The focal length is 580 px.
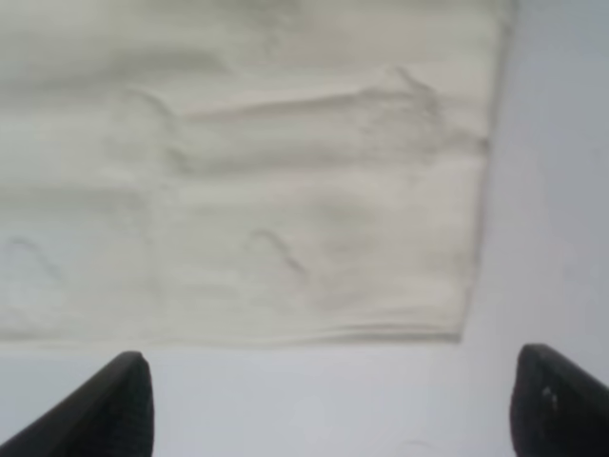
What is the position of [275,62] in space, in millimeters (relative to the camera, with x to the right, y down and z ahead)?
(-9, -51, 182)

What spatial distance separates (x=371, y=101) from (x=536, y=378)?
0.111 m

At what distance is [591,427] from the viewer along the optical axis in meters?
0.085

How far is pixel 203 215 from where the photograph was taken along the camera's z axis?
8.22 inches

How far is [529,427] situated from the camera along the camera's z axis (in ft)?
0.339

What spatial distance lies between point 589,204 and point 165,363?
0.574ft

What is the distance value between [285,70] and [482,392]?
15.8 cm

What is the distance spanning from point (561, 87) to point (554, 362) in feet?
0.399

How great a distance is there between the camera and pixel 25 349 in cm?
23.8

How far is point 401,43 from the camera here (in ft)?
0.590

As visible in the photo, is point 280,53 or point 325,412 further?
point 325,412

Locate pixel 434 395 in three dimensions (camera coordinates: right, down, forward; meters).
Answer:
(0.055, 0.071, 0.246)

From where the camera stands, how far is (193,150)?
0.196 meters

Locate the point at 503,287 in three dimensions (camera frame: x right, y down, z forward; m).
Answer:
(0.076, 0.023, 0.223)

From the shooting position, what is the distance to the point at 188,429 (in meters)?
0.258

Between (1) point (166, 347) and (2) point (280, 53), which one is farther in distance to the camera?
(1) point (166, 347)

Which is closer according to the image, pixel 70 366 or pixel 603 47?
pixel 603 47

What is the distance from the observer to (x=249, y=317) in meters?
0.230

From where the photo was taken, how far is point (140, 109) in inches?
7.45

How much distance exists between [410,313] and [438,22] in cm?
10.8

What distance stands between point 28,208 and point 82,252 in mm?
24
